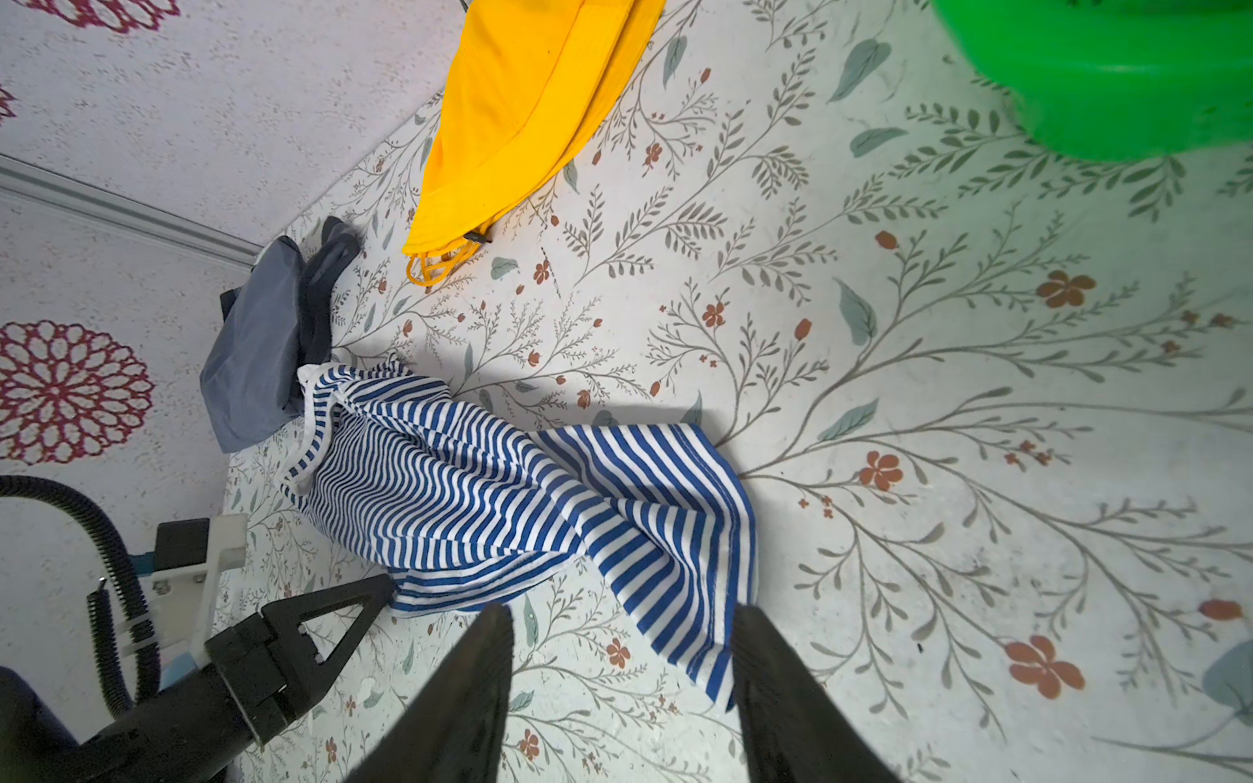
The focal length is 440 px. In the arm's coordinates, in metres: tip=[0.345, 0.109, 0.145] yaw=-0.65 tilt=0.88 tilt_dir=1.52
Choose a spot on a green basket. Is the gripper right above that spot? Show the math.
Green basket: pixel (1129, 77)
Spot straight below the gripper: (786, 561)
Gap right in the image ≈ 0.106 m
Gap up in the image ≈ 0.115 m
Image right, in the arm's axes = (cos(yaw), sin(yaw)) = (cos(-0.65), sin(-0.65)) = (0.796, -0.605)
Image up, in the arm's axes = (-sin(yaw), cos(yaw)) = (0.605, 0.796)
Move = gap right × image right + gap up × image up = 0.106 × (0.796, -0.605) + 0.115 × (0.605, 0.796) = (0.154, 0.027) m
Target = tip + move = (0.345, 0.109) + (0.154, 0.027) = (0.499, 0.136) m
Length of the move = √(0.154² + 0.027²) = 0.156 m
Lined up (within 0.02 m)? 0.156 ≥ 0.02, so no
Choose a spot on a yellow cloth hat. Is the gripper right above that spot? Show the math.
Yellow cloth hat: pixel (545, 58)
Spot straight below the gripper: (786, 561)
Gap right in the image ≈ -0.145 m
Gap up in the image ≈ 0.328 m
Image right, in the arm's axes = (cos(yaw), sin(yaw)) = (cos(-0.65), sin(-0.65)) = (0.796, -0.605)
Image up, in the arm's axes = (-sin(yaw), cos(yaw)) = (0.605, 0.796)
Move = gap right × image right + gap up × image up = -0.145 × (0.796, -0.605) + 0.328 × (0.605, 0.796) = (0.083, 0.349) m
Target = tip + move = (0.345, 0.109) + (0.083, 0.349) = (0.428, 0.458) m
Length of the move = √(0.083² + 0.349²) = 0.359 m
Lined up (within 0.02 m)? 0.359 ≥ 0.02, so no
